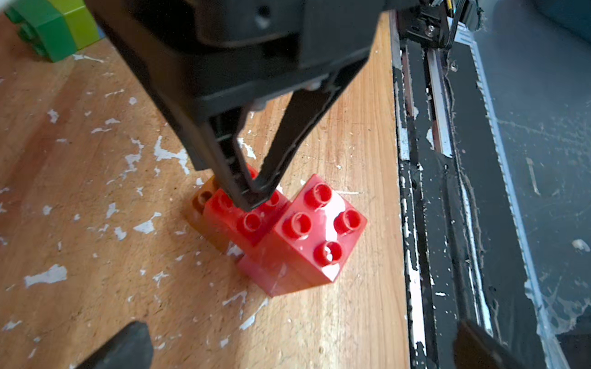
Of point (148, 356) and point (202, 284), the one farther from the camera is point (202, 284).
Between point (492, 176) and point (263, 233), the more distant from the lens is point (492, 176).
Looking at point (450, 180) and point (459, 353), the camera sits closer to point (459, 353).
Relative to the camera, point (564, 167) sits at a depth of thirty-three centimetres.
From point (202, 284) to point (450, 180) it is twenty-three centimetres.
